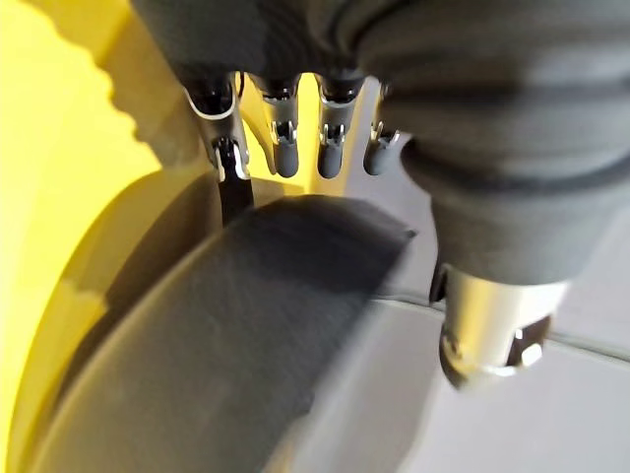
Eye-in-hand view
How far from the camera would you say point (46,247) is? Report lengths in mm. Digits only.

87

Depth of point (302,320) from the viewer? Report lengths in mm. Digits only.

80

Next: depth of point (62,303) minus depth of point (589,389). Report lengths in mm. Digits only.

-544

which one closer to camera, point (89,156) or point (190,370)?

point (190,370)

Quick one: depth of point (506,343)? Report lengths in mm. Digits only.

73

